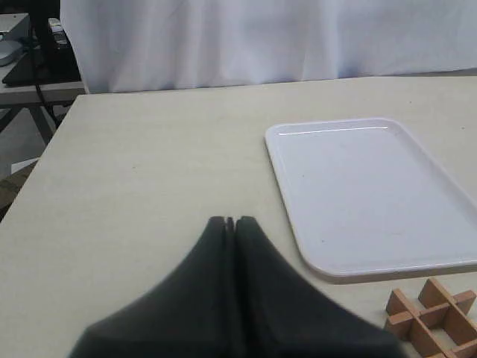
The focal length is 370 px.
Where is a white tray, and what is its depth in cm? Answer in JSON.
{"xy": [375, 209], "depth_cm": 38.9}
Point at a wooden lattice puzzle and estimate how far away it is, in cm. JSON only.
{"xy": [446, 311], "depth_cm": 27.7}
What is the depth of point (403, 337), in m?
0.28
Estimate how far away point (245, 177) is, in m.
0.44
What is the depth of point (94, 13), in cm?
57.6
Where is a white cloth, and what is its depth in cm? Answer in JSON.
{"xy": [138, 45], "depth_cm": 60.4}
